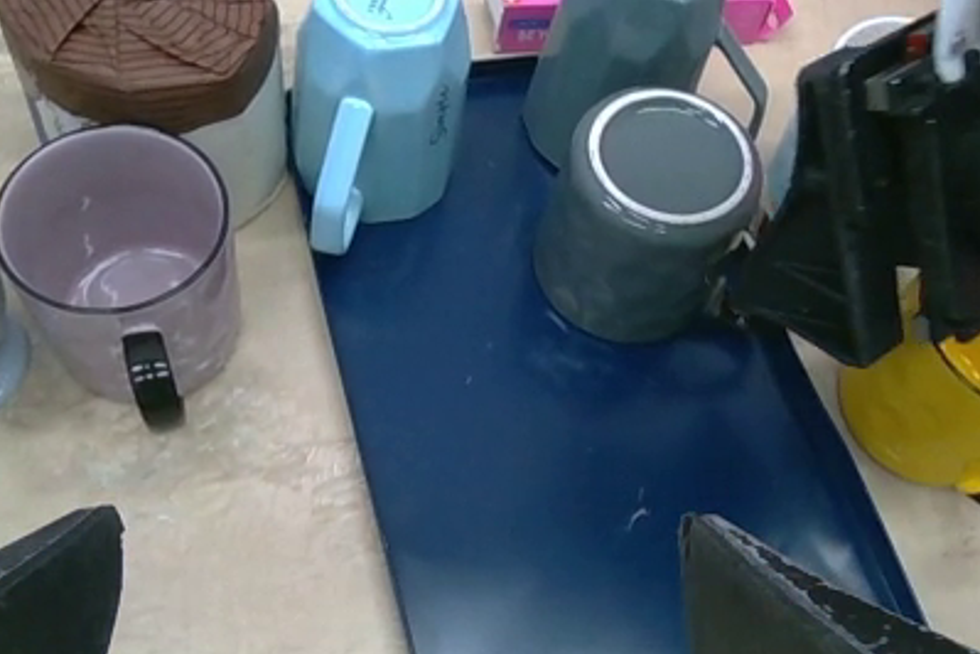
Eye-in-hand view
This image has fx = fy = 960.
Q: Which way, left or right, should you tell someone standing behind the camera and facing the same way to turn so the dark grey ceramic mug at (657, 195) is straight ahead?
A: right
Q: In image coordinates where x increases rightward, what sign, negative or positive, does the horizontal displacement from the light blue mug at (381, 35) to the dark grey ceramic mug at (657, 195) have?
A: positive
